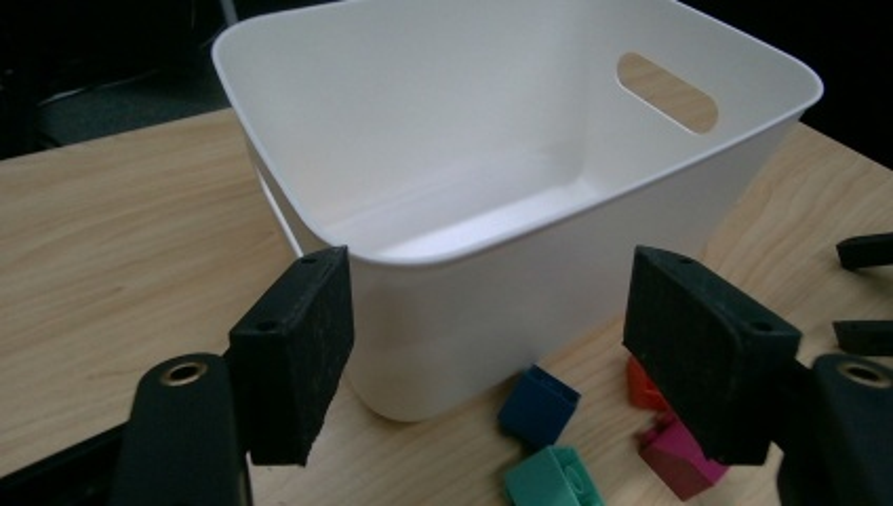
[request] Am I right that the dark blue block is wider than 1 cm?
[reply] yes
